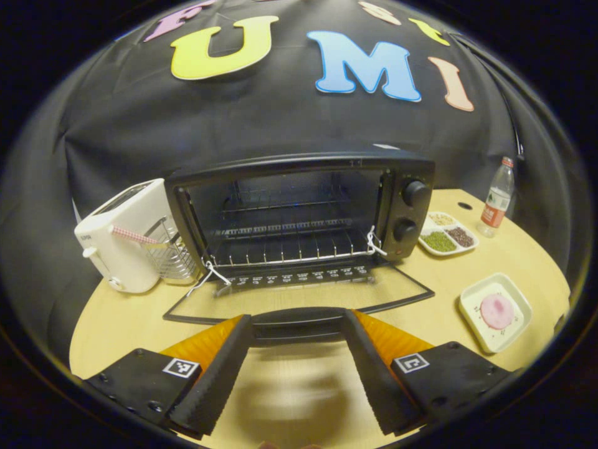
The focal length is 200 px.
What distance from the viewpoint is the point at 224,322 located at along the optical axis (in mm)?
121

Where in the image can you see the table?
(291, 399)

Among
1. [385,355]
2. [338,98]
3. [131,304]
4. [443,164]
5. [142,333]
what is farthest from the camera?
[443,164]

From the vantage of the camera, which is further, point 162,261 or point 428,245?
point 428,245

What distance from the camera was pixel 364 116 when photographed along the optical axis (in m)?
0.476

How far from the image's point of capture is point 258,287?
0.966ft

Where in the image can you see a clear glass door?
(300, 293)

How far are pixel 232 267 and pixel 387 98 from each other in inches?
25.61

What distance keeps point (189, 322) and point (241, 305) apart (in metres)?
0.090

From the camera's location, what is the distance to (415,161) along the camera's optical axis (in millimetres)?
208

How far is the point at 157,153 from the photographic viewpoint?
0.451 meters

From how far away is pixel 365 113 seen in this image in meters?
0.471

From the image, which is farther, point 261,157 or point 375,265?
point 375,265

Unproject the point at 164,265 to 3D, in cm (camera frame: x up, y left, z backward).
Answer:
(-8.2, 23.5, -28.5)

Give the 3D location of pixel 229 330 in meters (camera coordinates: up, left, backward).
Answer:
(-0.081, 0.046, -0.110)

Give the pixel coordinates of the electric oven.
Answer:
(300, 206)

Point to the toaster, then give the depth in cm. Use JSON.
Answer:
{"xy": [119, 237], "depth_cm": 21.6}

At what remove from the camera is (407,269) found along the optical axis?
0.981 feet

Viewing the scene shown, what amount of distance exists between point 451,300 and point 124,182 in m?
0.922

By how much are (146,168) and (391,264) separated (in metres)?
0.716

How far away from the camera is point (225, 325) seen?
0.381 feet
